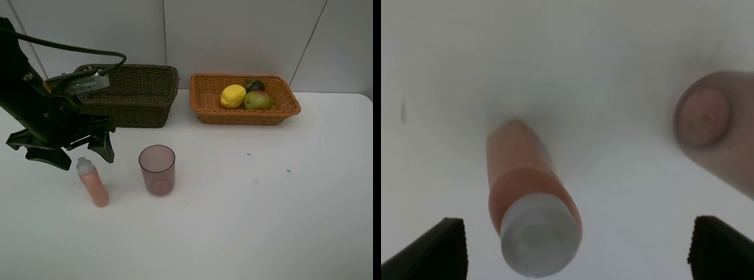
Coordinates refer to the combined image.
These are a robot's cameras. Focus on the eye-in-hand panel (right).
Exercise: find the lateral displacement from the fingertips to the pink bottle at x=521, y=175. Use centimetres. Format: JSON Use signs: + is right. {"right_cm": -2.3}
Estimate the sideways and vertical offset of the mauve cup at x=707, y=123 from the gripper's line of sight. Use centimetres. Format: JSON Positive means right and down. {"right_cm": 7.6, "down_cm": -0.5}
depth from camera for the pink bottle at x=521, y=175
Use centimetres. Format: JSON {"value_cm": 13.8}
